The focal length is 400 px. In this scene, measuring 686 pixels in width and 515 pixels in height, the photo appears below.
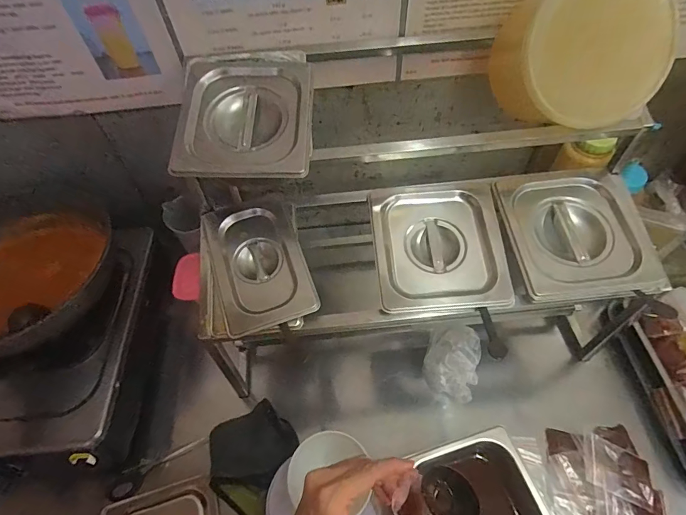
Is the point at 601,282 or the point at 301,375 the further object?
the point at 301,375

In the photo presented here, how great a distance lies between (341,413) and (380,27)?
2.379 feet

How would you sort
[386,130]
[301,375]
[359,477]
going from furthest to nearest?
[301,375] > [386,130] > [359,477]

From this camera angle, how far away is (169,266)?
71.5 centimetres

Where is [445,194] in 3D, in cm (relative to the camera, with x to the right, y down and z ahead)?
(13.4, -8.2, 51.7)

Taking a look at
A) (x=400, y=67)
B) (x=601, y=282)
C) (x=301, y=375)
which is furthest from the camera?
(x=301, y=375)

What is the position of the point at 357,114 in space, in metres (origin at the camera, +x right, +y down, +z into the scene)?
(0.023, -0.232, 0.641)

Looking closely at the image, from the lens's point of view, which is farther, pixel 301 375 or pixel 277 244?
pixel 301 375

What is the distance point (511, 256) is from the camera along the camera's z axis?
0.513m

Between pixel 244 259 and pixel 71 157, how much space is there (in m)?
0.384

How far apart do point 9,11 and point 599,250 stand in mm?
782

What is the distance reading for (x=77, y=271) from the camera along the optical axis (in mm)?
634

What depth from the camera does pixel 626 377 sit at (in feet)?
2.165

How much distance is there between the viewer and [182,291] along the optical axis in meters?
0.700

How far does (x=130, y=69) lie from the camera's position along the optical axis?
542 millimetres

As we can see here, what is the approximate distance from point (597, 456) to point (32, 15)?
0.938 m

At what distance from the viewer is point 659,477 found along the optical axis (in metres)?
0.628

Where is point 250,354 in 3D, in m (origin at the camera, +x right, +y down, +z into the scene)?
(-0.162, 0.169, 0.689)

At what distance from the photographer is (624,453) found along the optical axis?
56.9 centimetres

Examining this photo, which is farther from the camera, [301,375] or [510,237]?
[301,375]

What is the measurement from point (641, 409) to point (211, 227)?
710 millimetres

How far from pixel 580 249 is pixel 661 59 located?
0.222 m

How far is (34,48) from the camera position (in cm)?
50.1
